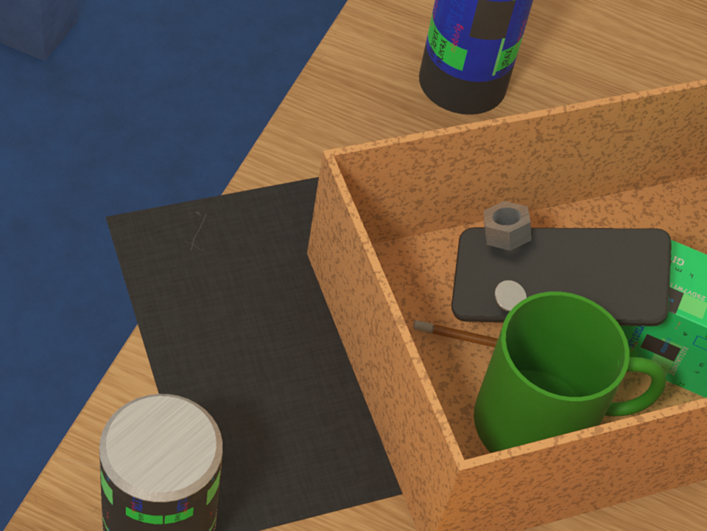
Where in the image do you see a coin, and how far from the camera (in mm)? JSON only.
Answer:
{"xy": [509, 294], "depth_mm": 1035}

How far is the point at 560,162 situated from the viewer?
1.125 metres

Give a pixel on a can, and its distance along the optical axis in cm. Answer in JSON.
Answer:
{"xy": [160, 466], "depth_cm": 87.4}

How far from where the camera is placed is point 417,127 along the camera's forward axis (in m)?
1.210

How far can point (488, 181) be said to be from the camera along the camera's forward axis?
111.2 cm

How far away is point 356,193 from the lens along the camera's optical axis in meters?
1.067

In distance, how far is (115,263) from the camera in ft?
7.192

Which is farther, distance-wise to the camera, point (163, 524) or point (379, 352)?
point (379, 352)

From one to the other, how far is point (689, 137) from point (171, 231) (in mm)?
412

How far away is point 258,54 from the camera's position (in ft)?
8.142

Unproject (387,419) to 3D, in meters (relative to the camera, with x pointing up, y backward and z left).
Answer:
(-0.105, -1.005, -0.023)

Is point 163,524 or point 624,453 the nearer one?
point 163,524

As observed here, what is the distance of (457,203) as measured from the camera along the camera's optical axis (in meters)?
1.123

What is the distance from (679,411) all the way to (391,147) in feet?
0.896

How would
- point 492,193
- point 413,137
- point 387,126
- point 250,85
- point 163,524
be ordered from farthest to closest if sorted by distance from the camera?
point 250,85
point 387,126
point 492,193
point 413,137
point 163,524

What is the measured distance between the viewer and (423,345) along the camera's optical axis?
1078 millimetres

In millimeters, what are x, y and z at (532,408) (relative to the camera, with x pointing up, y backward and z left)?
(-94, -963, -118)

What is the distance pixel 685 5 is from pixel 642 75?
0.350 ft

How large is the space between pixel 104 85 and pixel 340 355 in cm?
143.6
